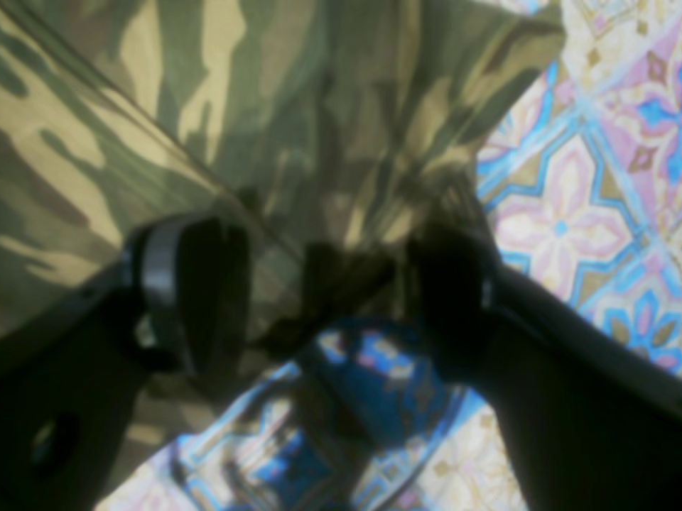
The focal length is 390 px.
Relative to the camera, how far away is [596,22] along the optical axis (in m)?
0.199

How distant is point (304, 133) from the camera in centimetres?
16.1

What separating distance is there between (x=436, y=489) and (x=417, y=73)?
0.207 metres

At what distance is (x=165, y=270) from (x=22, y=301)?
8.9cm

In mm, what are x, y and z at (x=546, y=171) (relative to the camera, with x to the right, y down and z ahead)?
(102, -42, 203)

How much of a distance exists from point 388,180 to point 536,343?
9.2 cm

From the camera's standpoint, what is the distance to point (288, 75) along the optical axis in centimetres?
15.8

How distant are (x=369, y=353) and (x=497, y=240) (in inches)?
3.36

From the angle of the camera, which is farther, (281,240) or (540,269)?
(540,269)

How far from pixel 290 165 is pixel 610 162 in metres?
0.169

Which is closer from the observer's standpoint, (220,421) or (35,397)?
(35,397)

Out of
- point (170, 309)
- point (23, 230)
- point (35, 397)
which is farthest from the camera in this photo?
point (23, 230)

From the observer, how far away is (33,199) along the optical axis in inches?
5.04

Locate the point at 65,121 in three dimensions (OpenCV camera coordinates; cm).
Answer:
(-10.6, -5.2, 14.1)

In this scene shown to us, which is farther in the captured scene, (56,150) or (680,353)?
(680,353)

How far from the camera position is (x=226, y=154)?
151mm

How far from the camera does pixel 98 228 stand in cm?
13.0

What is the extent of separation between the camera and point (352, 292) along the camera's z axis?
16.9 centimetres

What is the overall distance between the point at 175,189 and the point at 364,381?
125 millimetres

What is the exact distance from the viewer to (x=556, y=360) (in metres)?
0.068

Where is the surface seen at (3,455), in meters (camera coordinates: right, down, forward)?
(-0.048, 0.029, 0.052)

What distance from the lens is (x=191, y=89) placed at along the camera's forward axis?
0.496 ft

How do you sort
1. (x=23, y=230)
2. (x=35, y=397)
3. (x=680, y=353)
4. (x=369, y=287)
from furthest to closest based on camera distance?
1. (x=680, y=353)
2. (x=369, y=287)
3. (x=23, y=230)
4. (x=35, y=397)
